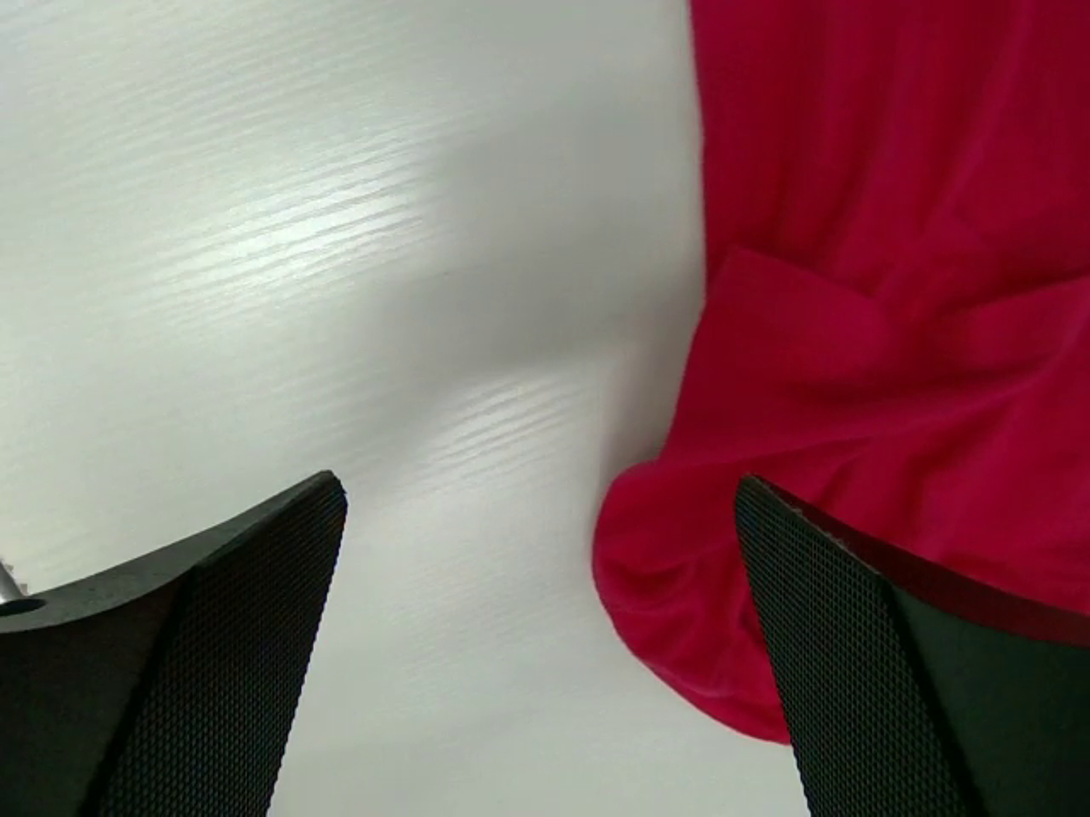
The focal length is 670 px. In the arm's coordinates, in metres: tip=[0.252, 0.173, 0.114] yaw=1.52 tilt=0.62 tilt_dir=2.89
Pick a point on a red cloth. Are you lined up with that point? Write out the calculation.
Red cloth: pixel (891, 353)
Spot straight below the gripper: (502, 383)
Gap right in the picture: about 0.136 m
Gap up in the picture: about 0.014 m
Picture right, in the arm's axes = (cos(yaw), sin(yaw)) = (cos(1.52), sin(1.52)) = (0.051, 0.999)
Picture up, in the arm's axes = (-sin(yaw), cos(yaw)) = (-0.999, 0.051)
Move = gap right * picture right + gap up * picture up = 0.136 * (0.051, 0.999) + 0.014 * (-0.999, 0.051) = (-0.007, 0.137) m
Goal = tip + move = (0.252, 0.173) + (-0.007, 0.137) = (0.245, 0.310) m
Length of the move = sqrt((-0.007)^2 + 0.137^2) = 0.137 m
Lined up (within 0.02 m)? 0.137 >= 0.02, so no
